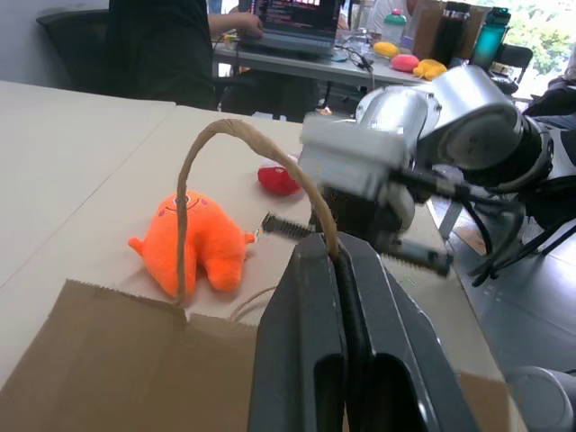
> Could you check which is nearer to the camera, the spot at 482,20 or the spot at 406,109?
The spot at 406,109.
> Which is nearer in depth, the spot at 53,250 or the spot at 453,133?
The spot at 453,133.
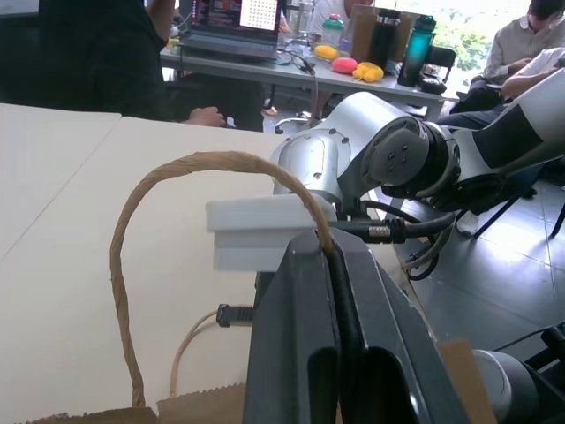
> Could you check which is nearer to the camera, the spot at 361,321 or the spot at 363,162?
The spot at 361,321.
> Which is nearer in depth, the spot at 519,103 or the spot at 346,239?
The spot at 346,239.
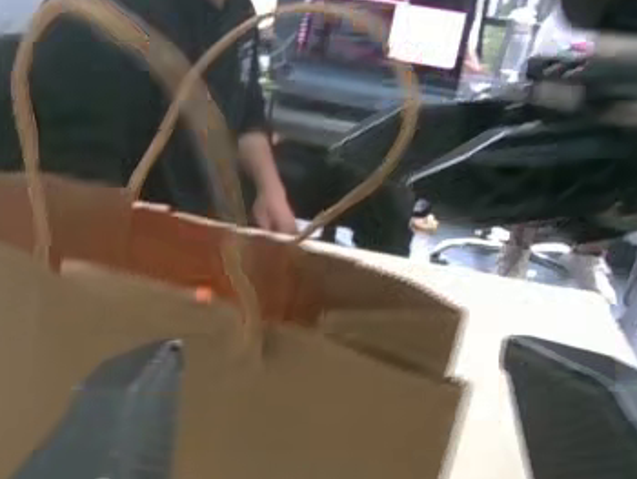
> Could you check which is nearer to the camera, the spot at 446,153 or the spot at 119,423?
The spot at 119,423.
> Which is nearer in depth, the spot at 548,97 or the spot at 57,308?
The spot at 57,308.
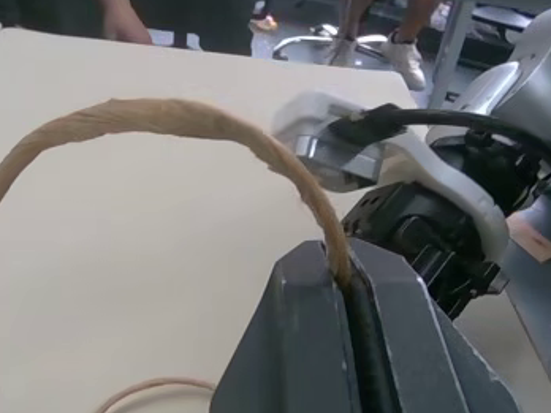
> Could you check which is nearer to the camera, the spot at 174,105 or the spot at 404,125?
The spot at 174,105.
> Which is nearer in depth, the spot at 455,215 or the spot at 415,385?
The spot at 415,385.
